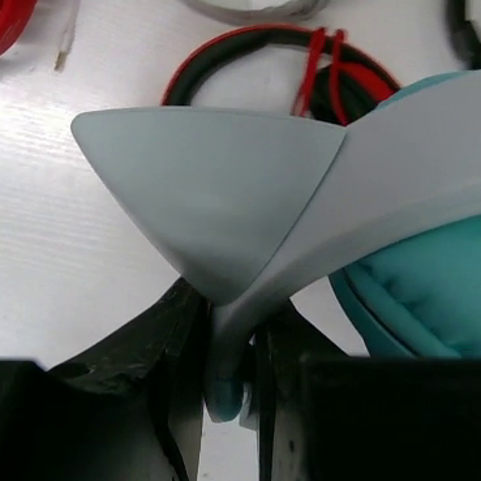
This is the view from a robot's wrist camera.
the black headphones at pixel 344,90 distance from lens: 0.337 m
